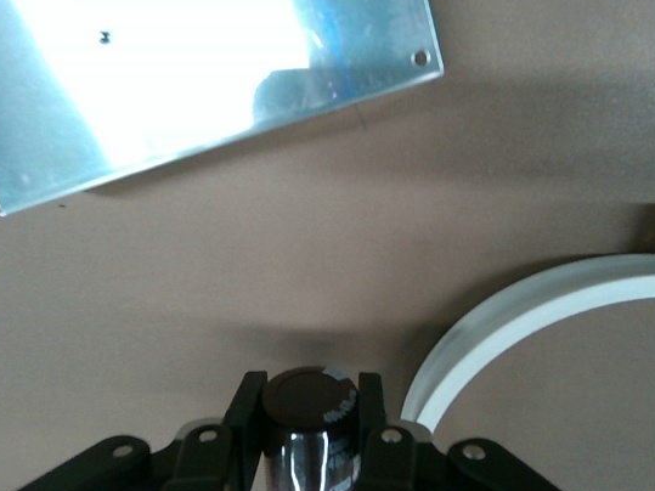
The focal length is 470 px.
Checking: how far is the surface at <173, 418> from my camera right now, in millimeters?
Roughly 200 mm.
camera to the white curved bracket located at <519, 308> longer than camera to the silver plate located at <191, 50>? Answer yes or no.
yes
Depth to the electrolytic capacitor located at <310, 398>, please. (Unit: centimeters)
The camera is 14.2 cm from the electrolytic capacitor located at <310, 398>.
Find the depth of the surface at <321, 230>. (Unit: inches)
The camera is 6.7 in from the surface at <321, 230>.
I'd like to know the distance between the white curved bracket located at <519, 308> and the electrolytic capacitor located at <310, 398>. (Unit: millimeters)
I get 74 mm.
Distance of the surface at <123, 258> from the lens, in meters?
Depth: 0.180 m.
